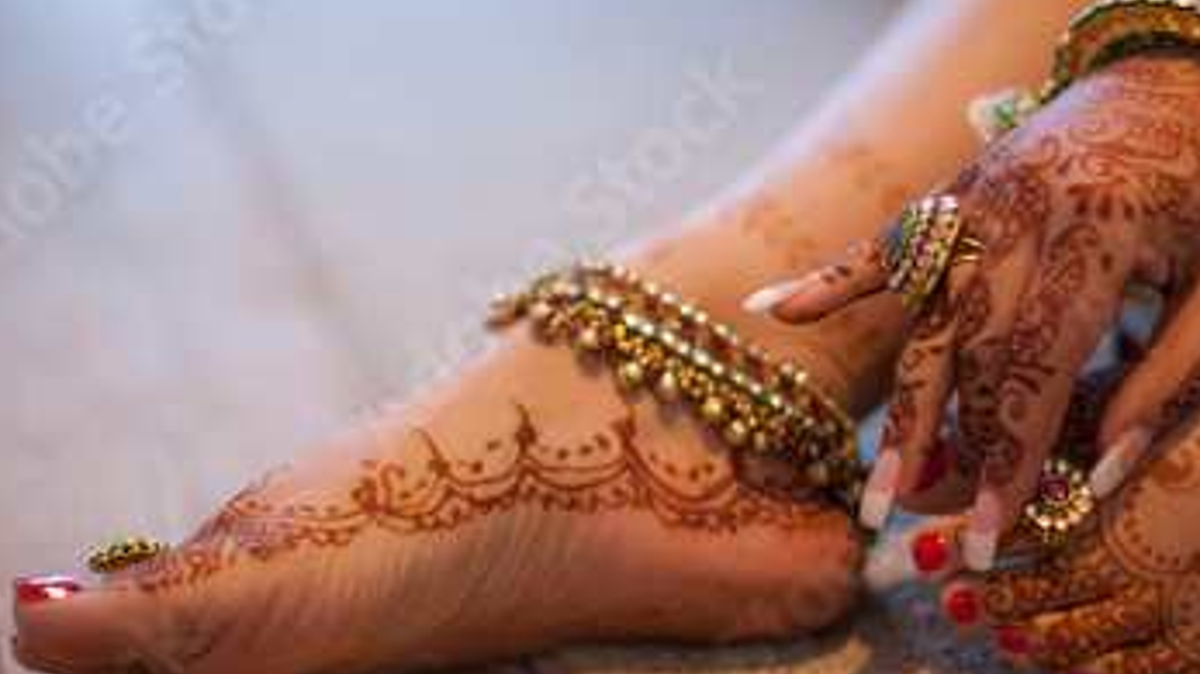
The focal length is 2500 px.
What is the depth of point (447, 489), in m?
0.724
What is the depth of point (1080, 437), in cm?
69.1
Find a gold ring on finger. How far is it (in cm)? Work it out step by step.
Position in the image: (921, 247)
Endpoints: (904, 298), (942, 195)
Span in pixels = √((942 - 904)² + (298 - 195)²) = 110 px
Actual span ≈ 3.0 cm
Distance from the camera = focal length · actual span / span in pixels = 2500 · 3.0 / 110 = 68.2 cm
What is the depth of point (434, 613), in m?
0.721
